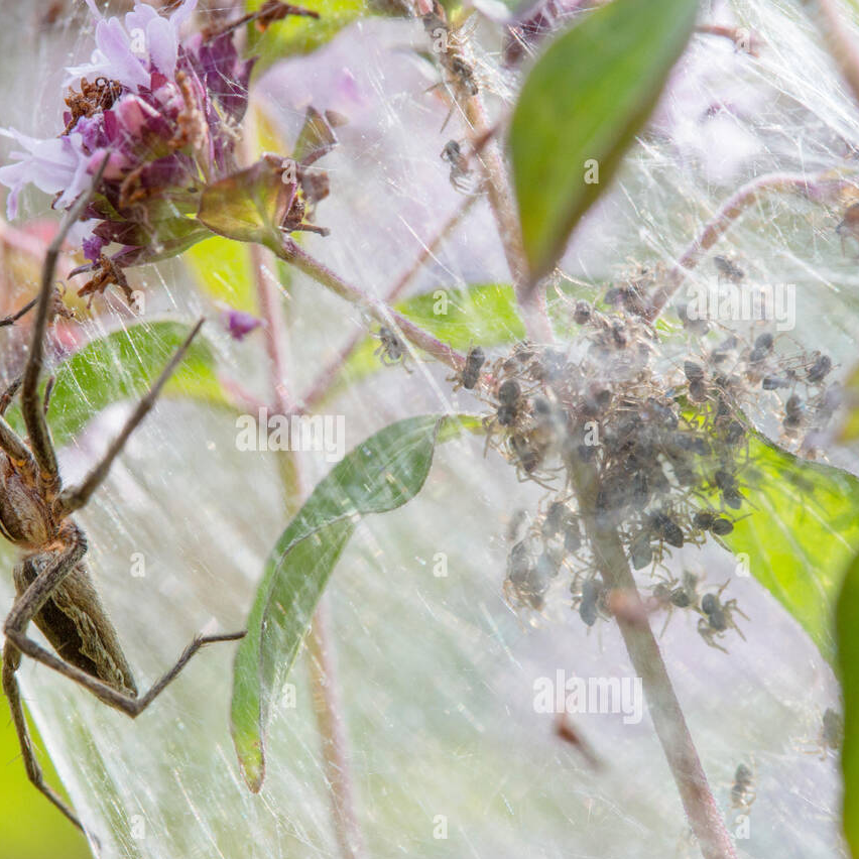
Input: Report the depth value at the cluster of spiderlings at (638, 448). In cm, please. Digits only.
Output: 5
